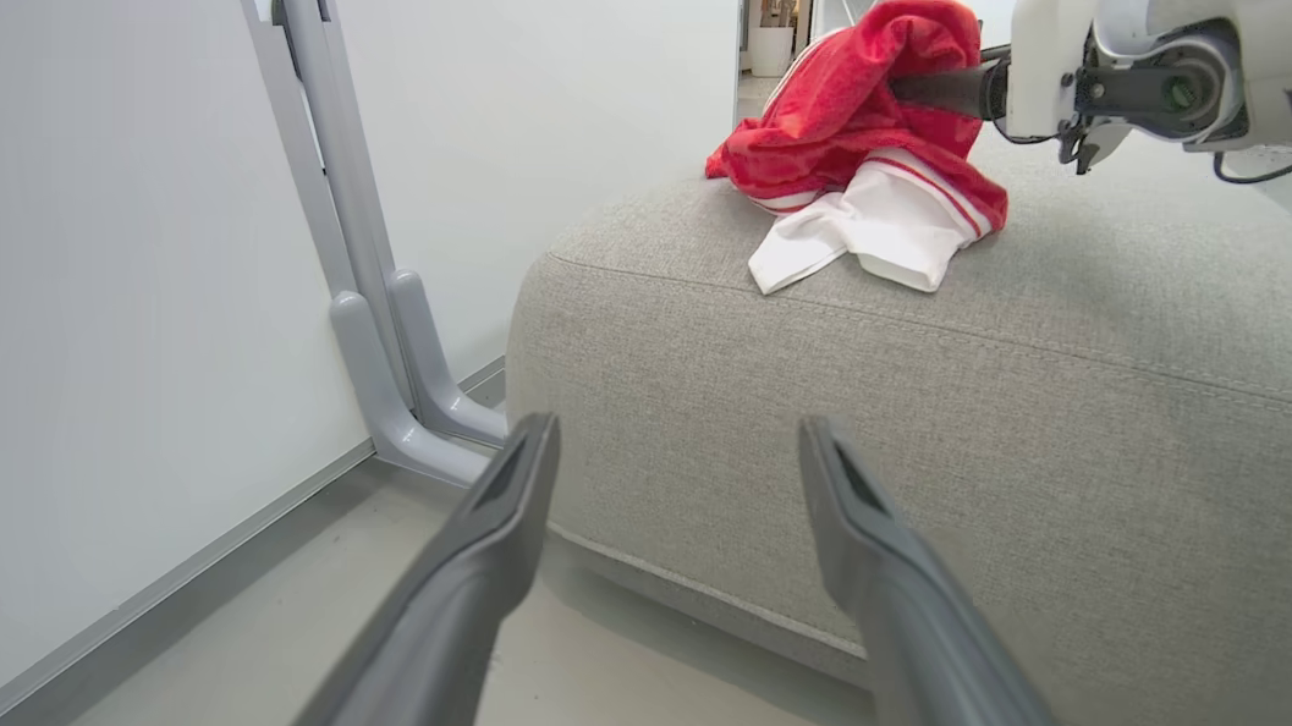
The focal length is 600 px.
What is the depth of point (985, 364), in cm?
27.7
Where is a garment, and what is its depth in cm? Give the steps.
Pixel: (847, 161)
Edges: (725, 177), (977, 134)
Span in pixels = sqrt((977 - 725)**2 + (177 - 134)**2) = 256 px
Actual span ~ 13.7 cm
Distance from the camera = focal length * actual span / span in pixels = 600 * 13.7 / 256 = 32.1 cm
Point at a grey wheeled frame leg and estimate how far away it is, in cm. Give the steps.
Pixel: (412, 449)
Edges: (333, 328), (452, 483)
Span in pixels = sqrt((452 - 333)**2 + (483 - 328)**2) = 195 px
Actual span ~ 18.1 cm
Distance from the camera = focal length * actual span / span in pixels = 600 * 18.1 / 195 = 55.7 cm
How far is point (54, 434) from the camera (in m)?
0.38
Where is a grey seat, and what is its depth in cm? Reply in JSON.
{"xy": [1141, 416], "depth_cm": 25.3}
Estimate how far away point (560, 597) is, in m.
0.54
